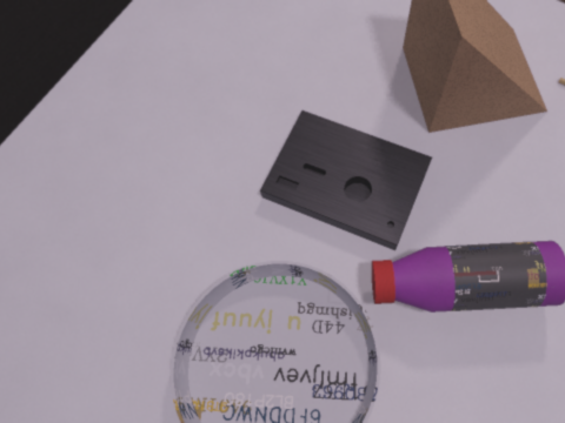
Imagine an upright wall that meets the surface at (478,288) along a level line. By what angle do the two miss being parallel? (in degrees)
58°
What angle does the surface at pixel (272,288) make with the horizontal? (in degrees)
0°
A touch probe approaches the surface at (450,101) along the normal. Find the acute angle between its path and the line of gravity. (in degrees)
90°
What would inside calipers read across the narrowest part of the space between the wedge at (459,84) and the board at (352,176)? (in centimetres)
3 cm
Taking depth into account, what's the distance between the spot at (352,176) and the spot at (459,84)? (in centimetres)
10 cm
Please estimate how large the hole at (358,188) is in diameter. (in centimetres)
2 cm
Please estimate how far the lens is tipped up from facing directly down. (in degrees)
22°
